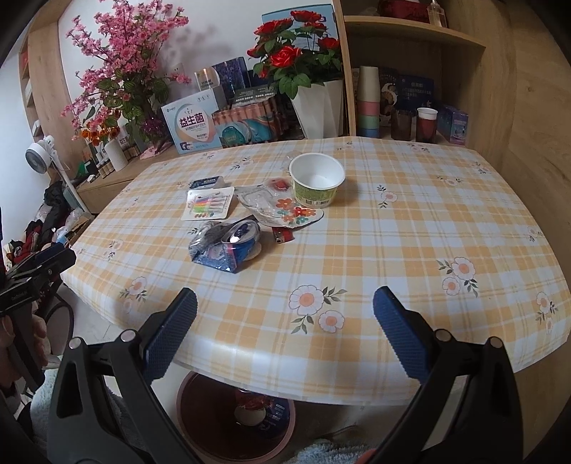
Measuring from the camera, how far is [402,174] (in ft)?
1.295

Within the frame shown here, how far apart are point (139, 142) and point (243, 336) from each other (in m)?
1.409

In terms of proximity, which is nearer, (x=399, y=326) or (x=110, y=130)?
(x=399, y=326)

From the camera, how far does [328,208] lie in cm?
34.9

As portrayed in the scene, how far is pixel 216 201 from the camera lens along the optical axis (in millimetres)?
388

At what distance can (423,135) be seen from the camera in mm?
526

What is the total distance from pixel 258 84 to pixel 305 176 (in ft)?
2.095

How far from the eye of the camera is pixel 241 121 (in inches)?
24.27

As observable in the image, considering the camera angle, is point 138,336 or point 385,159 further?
point 385,159

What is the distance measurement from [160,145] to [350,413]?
4.539 ft

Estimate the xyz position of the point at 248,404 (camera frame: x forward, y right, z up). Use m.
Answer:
(0.457, -0.103, -0.487)

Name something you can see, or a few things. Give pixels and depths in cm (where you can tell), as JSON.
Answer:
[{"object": "green paper cup", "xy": [316, 182]}, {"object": "small red lighter", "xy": [282, 235], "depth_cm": 31.3}]

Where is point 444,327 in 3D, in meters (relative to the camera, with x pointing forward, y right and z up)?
(0.174, 0.170, -0.106)

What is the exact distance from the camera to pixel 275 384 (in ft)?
0.590

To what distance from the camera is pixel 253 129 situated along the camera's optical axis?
2.045 ft

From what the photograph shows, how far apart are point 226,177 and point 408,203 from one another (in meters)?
0.395

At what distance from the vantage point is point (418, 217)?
0.299m
